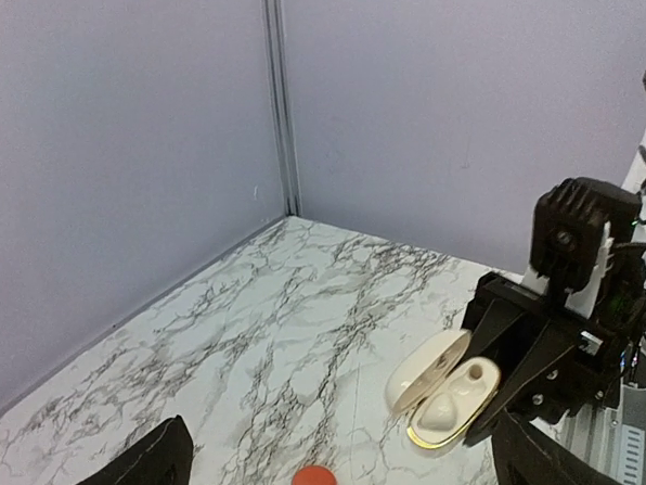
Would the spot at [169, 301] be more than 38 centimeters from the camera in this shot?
Yes.
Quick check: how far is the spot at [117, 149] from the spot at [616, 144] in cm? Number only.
87.3
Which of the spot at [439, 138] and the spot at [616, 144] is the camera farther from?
spot at [439, 138]
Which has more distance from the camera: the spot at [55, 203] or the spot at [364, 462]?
spot at [55, 203]
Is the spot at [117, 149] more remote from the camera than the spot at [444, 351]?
Yes.
